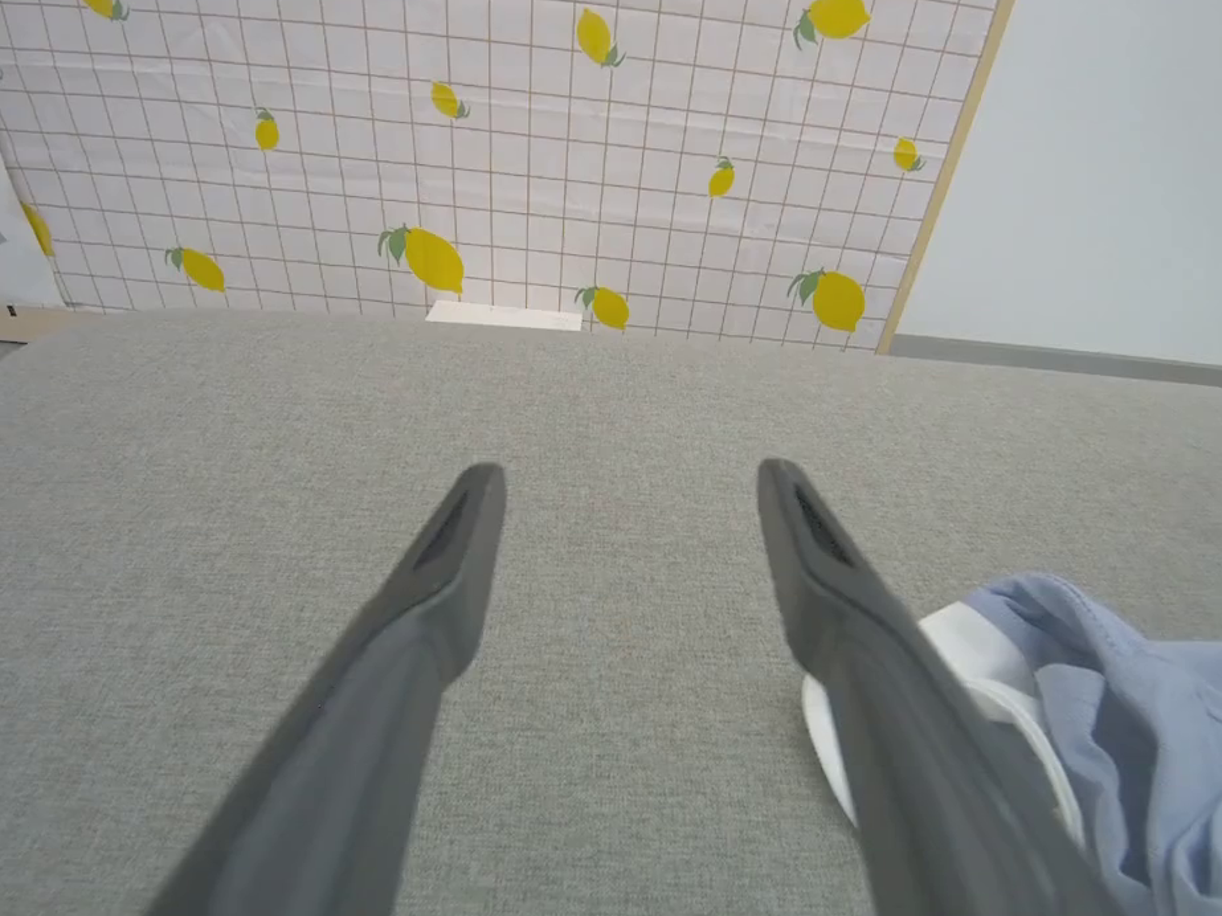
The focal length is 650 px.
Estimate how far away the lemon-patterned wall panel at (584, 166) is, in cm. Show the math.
Physical size ≈ 125.5 cm
Opposite edges: (7, 166), (943, 166)
Apparent size = 943 - 7 = 936 px
Distance = focal length × physical size / apparent size = 650 × 125.5 / 936 = 87.2 cm
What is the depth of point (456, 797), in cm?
18.9
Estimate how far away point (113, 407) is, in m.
0.33
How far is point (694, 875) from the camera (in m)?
0.18
